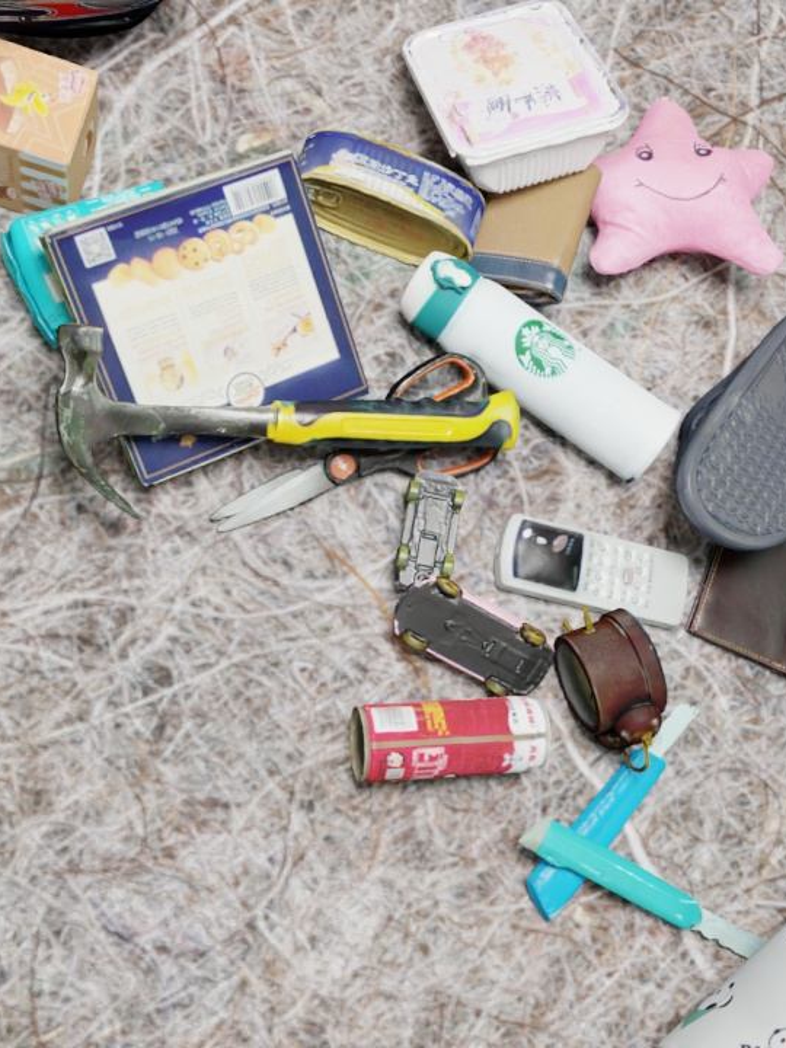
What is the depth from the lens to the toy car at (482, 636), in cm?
95.3
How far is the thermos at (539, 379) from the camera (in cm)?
100.6
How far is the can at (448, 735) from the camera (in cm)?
92.8
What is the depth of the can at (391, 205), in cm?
100.8
